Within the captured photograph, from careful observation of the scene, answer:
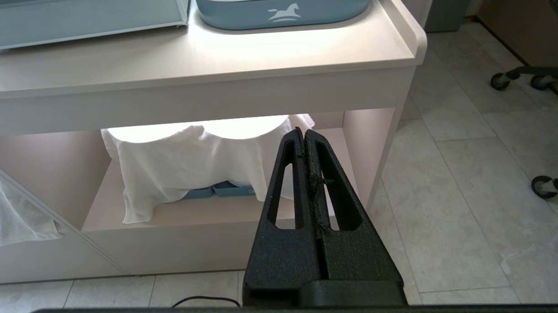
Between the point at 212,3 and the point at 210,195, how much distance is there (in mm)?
543

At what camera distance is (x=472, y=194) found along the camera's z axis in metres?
1.288

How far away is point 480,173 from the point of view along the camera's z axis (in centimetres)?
134.9

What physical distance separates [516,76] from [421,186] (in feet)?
2.899

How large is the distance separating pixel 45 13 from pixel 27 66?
0.095m

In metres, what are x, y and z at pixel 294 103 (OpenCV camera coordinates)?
(0.026, -0.092, 0.516)

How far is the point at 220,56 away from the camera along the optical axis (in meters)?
0.491

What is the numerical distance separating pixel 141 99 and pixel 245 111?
0.565ft

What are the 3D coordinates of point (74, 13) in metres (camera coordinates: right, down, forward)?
(-0.347, -0.242, 0.504)

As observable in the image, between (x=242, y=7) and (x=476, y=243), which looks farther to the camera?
(x=476, y=243)

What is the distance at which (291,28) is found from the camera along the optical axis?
538 mm

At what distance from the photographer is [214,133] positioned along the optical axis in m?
0.721

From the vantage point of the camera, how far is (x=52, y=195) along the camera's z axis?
0.766 m

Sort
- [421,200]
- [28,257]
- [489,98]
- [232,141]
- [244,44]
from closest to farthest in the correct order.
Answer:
[244,44] < [232,141] < [28,257] < [421,200] < [489,98]

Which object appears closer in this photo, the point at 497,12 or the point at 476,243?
the point at 476,243

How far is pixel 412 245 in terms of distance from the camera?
1.169 m

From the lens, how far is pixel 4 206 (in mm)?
821

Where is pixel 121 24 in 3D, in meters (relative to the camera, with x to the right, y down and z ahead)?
(-0.278, -0.235, 0.526)

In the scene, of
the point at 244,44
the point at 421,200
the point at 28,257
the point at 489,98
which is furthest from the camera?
the point at 489,98

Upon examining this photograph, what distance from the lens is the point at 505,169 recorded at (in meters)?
1.357

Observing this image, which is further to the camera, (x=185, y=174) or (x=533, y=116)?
(x=533, y=116)

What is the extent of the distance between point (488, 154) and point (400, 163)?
42.1 centimetres

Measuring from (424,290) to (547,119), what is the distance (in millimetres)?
1162
